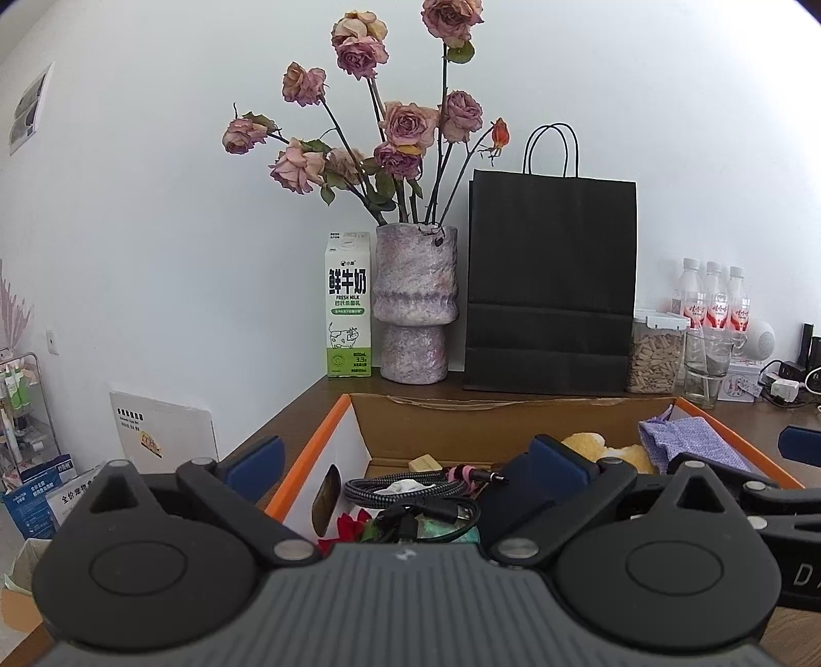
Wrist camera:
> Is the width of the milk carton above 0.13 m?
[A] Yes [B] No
B
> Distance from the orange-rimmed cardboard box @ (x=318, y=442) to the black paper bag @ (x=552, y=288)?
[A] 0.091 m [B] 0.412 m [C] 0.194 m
B
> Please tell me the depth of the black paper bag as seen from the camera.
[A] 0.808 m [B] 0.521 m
B
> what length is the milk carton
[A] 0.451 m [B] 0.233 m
B
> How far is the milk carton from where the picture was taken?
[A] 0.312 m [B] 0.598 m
B
